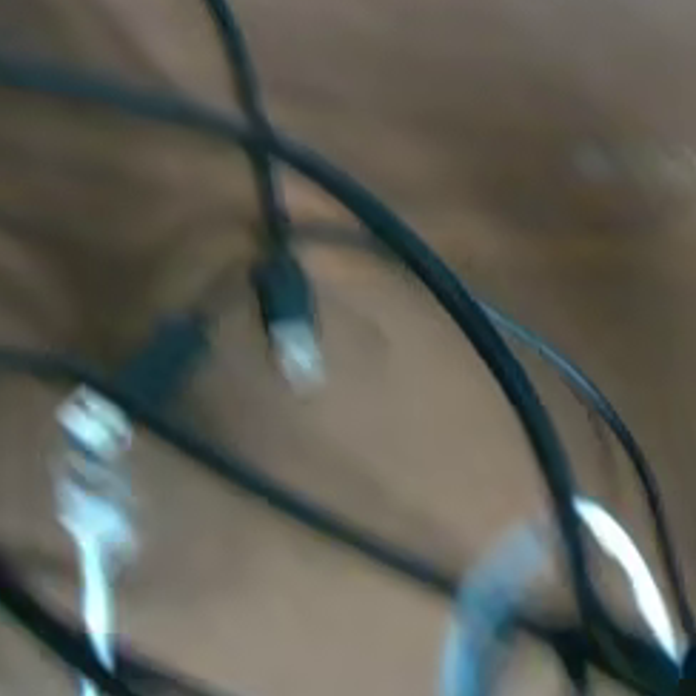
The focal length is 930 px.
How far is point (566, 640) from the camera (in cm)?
30.8
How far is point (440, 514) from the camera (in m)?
0.29
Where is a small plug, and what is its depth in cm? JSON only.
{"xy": [283, 289], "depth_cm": 26.8}
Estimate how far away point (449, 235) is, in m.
0.31
